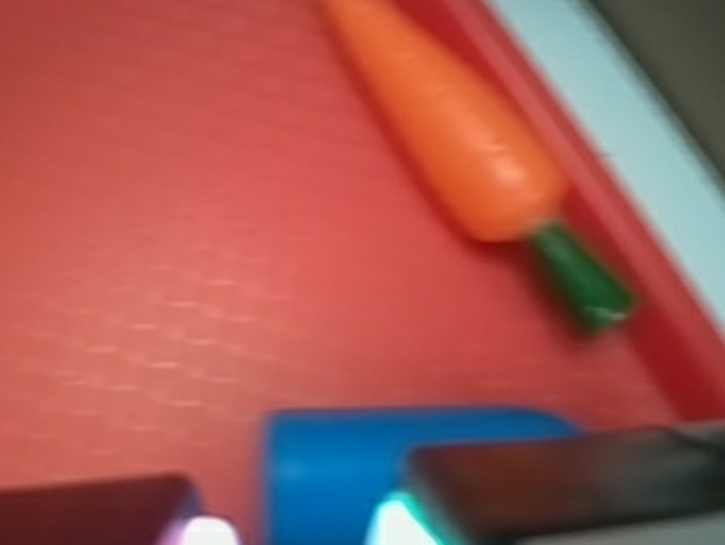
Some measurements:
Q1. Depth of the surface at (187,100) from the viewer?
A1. 187 mm.

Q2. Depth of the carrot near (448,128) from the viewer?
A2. 189 mm.

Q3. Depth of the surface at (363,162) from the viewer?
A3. 195 mm.

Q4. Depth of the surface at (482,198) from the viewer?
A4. 185 mm.

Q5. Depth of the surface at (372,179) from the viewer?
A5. 194 mm.

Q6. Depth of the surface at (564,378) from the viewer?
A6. 186 mm.

